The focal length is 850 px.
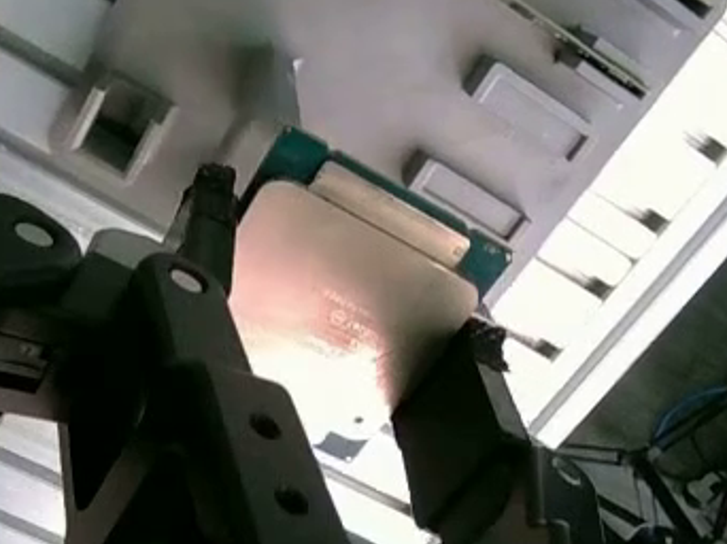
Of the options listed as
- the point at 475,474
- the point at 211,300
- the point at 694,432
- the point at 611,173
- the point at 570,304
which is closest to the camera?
the point at 211,300

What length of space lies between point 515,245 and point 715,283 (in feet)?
3.692

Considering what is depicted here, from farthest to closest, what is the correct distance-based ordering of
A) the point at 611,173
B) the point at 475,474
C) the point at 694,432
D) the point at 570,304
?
the point at 694,432, the point at 570,304, the point at 611,173, the point at 475,474

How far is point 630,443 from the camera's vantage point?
1.536m

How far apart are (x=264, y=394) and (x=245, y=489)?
17 mm

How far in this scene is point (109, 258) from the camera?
0.114m

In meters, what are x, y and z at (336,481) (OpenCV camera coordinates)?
(-0.015, 0.116, 0.461)

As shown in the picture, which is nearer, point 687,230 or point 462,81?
point 462,81

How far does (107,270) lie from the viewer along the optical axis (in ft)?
0.364

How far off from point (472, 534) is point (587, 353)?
0.334 meters

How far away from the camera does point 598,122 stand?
38.7 cm

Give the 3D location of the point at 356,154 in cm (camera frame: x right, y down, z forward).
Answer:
(-0.4, -5.2, 38.2)

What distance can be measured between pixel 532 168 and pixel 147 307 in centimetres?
31.3

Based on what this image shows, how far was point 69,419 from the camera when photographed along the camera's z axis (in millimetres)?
104

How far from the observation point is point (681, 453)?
1.509 meters

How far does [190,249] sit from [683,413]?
5.010ft

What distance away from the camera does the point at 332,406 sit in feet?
0.501

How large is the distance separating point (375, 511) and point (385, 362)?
13.46 inches

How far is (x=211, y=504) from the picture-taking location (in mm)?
75

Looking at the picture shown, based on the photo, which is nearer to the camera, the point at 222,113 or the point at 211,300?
the point at 211,300

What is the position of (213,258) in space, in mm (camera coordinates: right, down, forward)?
(-22, -2, 122)

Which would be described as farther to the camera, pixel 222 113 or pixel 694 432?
pixel 694 432

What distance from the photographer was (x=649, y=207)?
41.5 centimetres
